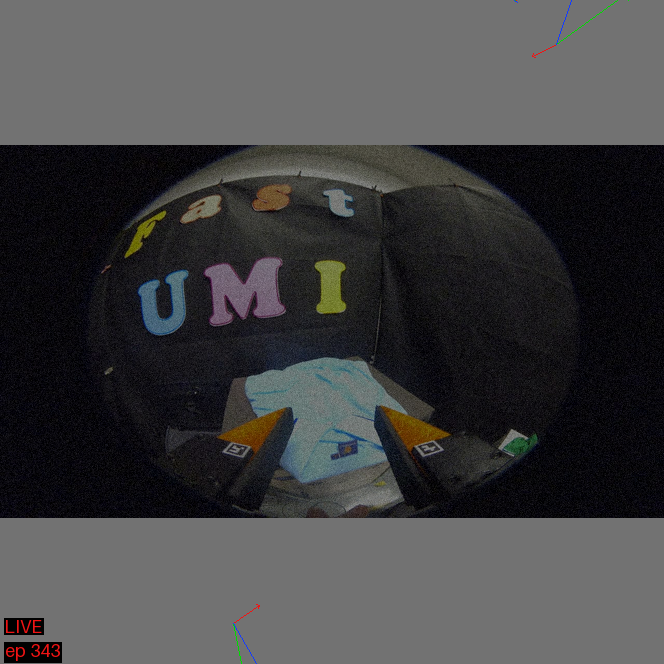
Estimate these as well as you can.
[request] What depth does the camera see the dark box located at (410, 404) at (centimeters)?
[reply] 28.7
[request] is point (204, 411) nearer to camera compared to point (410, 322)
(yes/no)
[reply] yes
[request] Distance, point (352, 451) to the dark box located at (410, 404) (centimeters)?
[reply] 16.2
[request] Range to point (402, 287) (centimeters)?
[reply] 84.3
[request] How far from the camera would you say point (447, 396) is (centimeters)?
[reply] 70.6
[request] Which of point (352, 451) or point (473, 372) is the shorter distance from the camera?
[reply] point (352, 451)
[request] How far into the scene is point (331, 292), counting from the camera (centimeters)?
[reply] 82.1
